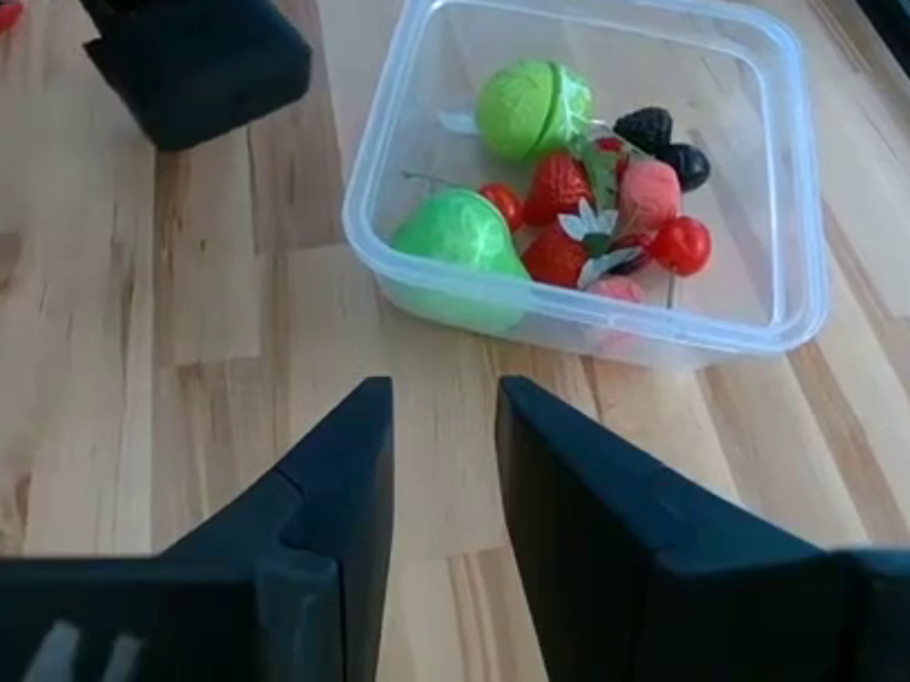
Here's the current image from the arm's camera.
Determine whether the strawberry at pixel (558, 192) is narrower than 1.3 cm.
No.
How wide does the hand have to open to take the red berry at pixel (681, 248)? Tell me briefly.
The red berry at pixel (681, 248) is roughly 2.3 cm across.
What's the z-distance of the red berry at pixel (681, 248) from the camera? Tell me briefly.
The distance from the camera to the red berry at pixel (681, 248) is 30.9 cm.
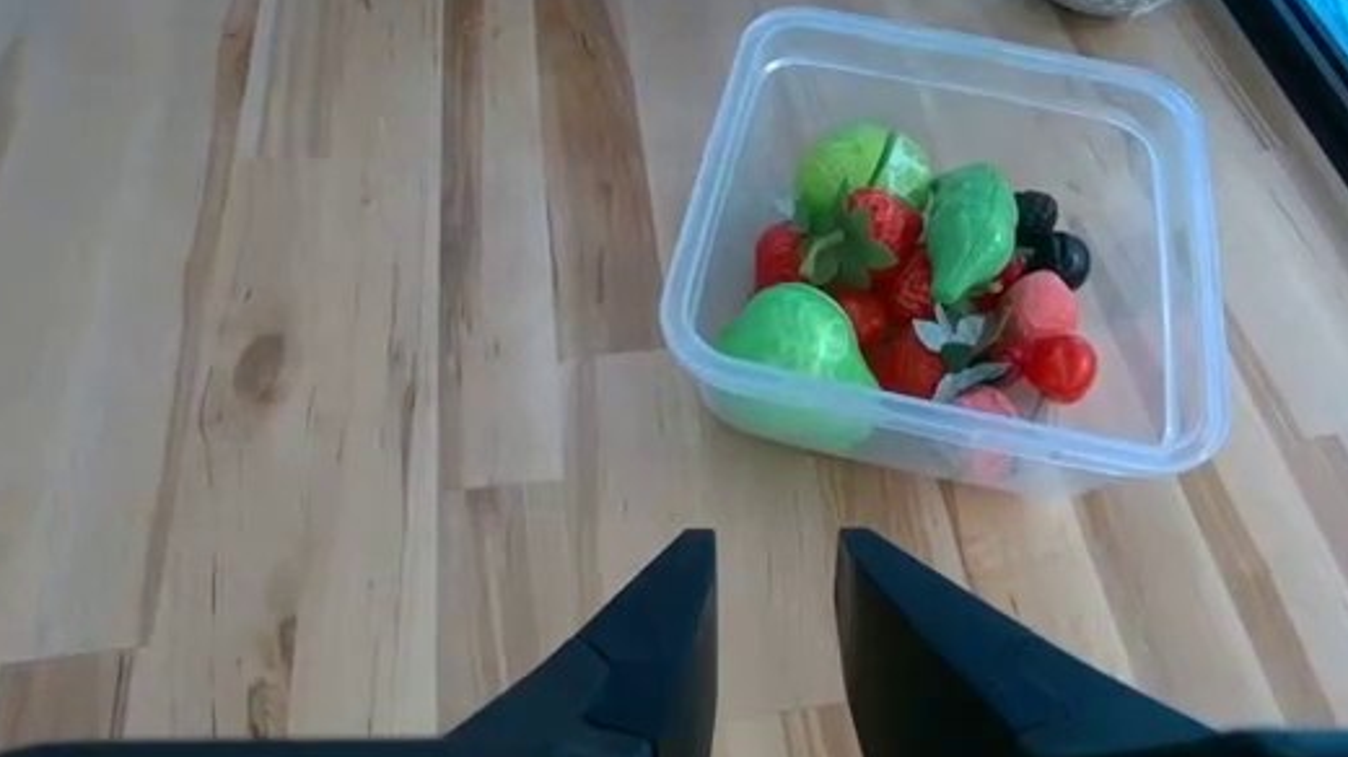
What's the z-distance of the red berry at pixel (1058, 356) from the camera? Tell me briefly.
The distance from the camera to the red berry at pixel (1058, 356) is 30.5 cm.
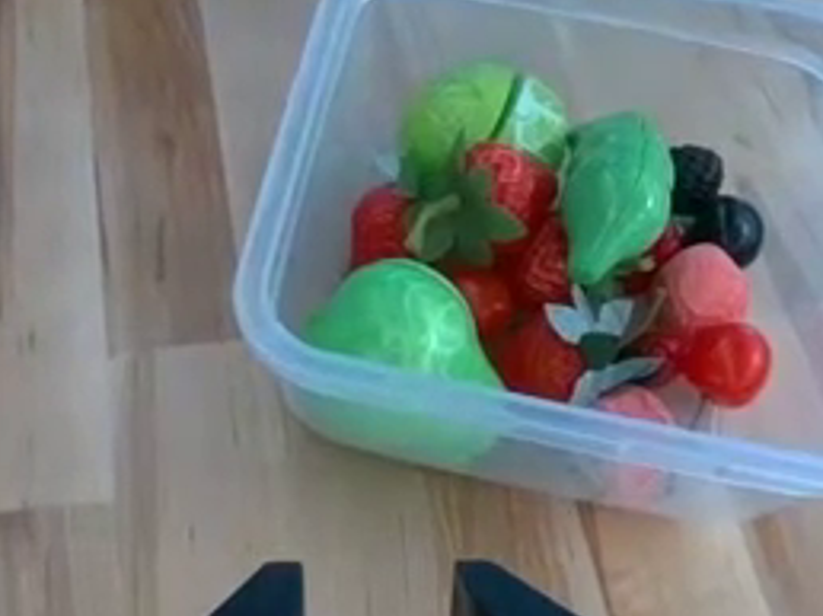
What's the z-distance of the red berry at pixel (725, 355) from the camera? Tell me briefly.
The distance from the camera to the red berry at pixel (725, 355) is 30.4 cm.
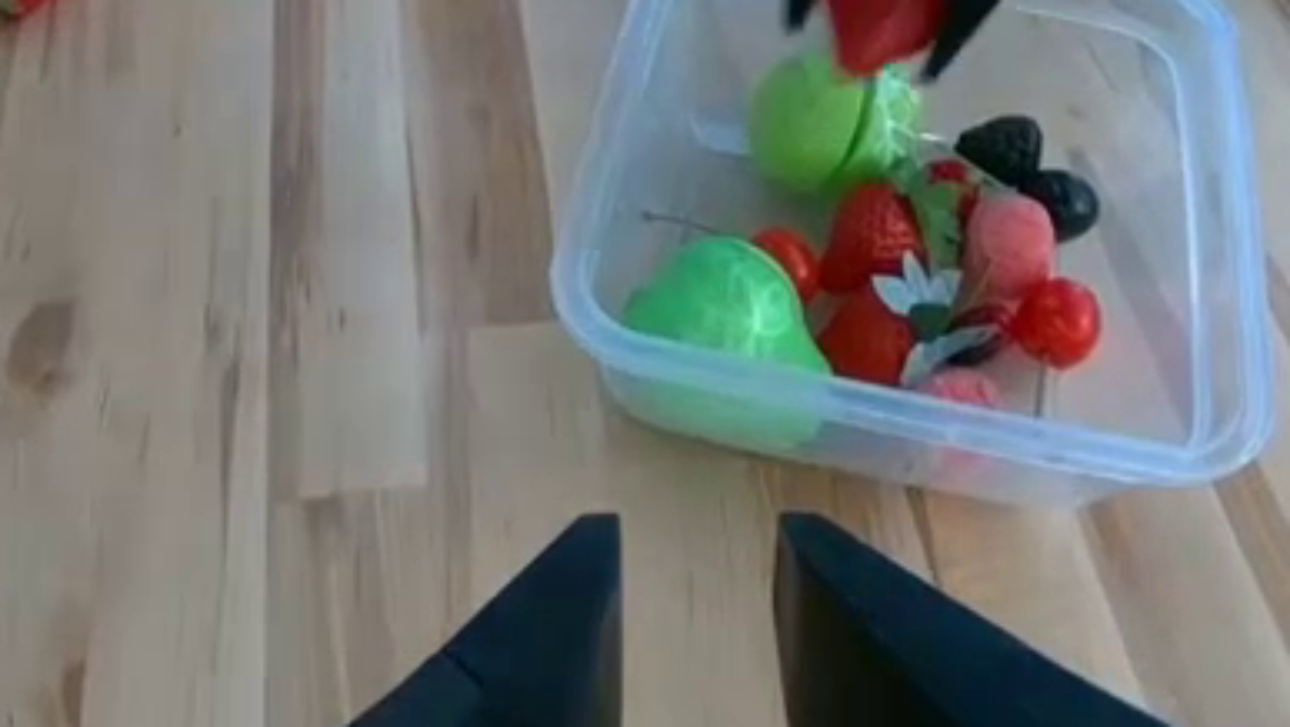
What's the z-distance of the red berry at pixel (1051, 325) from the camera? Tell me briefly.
The distance from the camera to the red berry at pixel (1051, 325) is 31.0 cm.
